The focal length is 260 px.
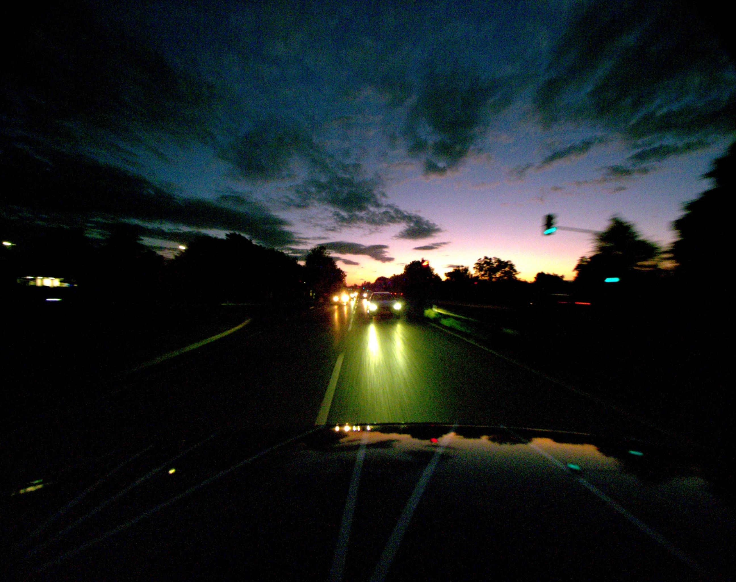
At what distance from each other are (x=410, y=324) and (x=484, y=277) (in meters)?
65.5

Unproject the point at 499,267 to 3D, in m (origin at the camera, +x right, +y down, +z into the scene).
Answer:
(33.09, -6.81, 65.93)

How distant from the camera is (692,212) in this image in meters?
18.9

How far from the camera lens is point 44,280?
62.5 meters

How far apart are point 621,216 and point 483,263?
159 feet

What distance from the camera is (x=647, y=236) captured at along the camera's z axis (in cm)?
2005

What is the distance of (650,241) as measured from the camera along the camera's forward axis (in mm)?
20607

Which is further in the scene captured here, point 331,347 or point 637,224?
point 637,224

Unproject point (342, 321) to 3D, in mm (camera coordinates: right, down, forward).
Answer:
(-1440, 1510, 14066)

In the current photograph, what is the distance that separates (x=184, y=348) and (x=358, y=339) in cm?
512

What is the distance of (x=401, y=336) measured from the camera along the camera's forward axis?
8922mm

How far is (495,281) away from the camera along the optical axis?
68546mm

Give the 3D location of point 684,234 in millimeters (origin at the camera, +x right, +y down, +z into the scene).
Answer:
(22636, -4295, 18595)

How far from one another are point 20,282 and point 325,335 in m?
27.2

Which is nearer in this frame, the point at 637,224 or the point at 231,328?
the point at 231,328

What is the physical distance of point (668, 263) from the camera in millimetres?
19930

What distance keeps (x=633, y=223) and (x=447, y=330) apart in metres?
23.0

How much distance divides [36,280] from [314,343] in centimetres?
9319

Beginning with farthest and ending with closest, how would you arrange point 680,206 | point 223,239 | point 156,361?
point 223,239
point 680,206
point 156,361

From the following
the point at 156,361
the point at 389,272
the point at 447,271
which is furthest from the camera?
the point at 447,271

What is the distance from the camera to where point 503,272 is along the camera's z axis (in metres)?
64.4

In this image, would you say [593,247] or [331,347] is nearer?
[331,347]

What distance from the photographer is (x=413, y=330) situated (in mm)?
10433
